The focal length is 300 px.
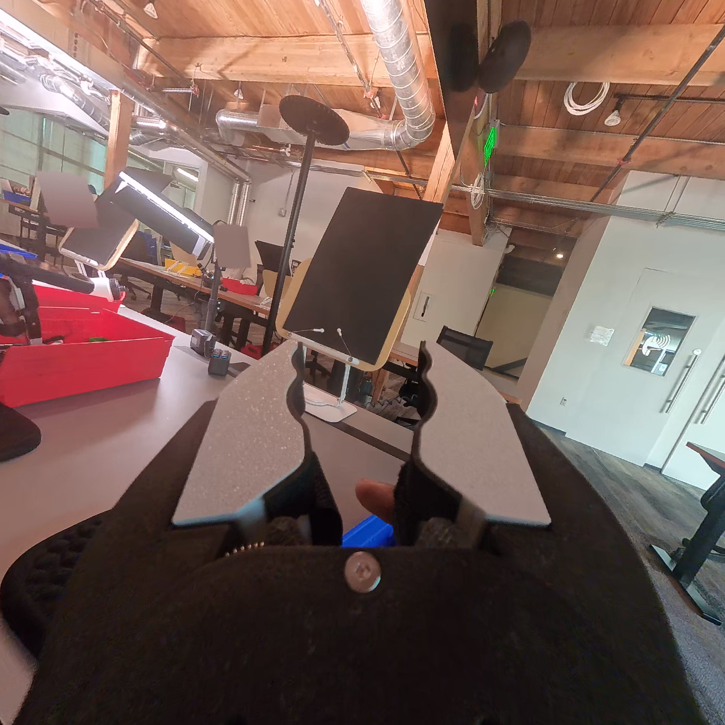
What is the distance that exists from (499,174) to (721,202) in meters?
2.583

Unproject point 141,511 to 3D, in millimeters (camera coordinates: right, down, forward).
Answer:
(-45, 30, 62)

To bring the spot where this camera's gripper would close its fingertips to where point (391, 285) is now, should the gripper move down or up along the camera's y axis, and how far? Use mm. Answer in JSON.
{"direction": "up", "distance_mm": 183}

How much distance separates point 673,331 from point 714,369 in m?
0.608

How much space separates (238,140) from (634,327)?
20.359 feet

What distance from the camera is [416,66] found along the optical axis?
7.355 ft

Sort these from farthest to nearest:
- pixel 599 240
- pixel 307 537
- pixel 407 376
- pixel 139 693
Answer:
pixel 599 240, pixel 407 376, pixel 307 537, pixel 139 693

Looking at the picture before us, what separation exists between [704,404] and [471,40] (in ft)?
15.198

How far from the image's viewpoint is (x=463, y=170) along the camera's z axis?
3.519 metres

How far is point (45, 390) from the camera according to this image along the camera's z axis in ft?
1.590

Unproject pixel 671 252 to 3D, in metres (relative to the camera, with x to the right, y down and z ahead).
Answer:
(3.758, -1.341, 3.694)

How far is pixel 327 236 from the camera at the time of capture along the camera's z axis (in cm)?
84.2

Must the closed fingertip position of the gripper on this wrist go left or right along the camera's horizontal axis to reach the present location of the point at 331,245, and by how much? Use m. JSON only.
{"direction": "left", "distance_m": 0.084}

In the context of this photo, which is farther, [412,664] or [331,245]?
[331,245]

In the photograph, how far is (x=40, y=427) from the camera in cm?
43.8

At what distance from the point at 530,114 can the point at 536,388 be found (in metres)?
3.363

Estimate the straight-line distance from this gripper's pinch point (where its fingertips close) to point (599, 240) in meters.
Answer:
5.229

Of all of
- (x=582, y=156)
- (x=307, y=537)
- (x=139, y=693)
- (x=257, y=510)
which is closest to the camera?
(x=139, y=693)

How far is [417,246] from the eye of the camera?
2.481 ft

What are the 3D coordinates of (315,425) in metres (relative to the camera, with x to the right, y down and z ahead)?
(-0.109, 0.148, 0.710)

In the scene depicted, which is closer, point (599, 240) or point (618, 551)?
point (618, 551)

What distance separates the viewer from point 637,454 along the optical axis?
156.67 inches

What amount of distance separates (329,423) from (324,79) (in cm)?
403.0

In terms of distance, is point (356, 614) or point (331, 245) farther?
point (331, 245)

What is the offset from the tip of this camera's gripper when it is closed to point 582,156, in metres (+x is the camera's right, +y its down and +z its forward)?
(2.480, -2.310, 3.279)

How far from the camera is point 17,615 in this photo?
228mm

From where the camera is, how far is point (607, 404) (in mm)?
4070
